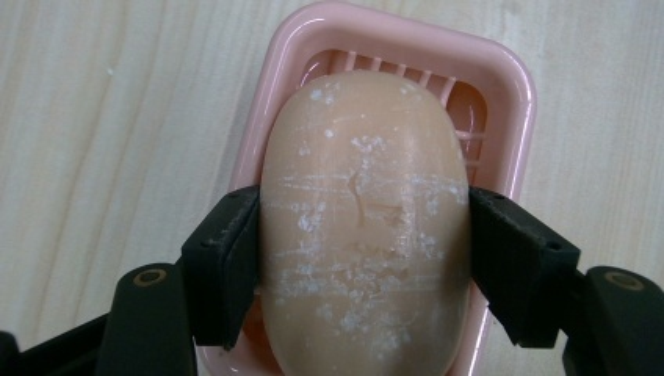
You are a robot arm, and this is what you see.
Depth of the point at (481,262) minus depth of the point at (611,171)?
That's about -2.0 in.
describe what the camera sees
A black two-fingered gripper is holding a peach-coloured oval bar over a pink dish on a pale wood-grain surface.
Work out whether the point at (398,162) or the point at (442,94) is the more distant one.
The point at (442,94) is farther.
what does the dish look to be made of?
pink plastic
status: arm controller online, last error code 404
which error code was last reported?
The last error code was 404.
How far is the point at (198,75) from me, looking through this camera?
5.3 in or so.
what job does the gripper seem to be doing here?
picking up or placing a bar of soap
